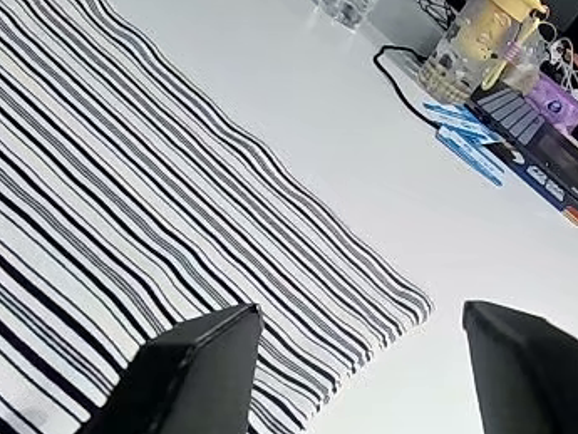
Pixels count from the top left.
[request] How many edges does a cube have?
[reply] A cube has twelve edges.
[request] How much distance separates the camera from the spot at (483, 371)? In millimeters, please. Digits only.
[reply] 83
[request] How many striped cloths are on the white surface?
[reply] Just one
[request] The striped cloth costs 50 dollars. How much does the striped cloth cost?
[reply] The striped cloth costs 50 dollars.
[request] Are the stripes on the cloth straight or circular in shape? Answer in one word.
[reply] Straight
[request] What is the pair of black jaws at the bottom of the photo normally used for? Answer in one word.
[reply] Gripping
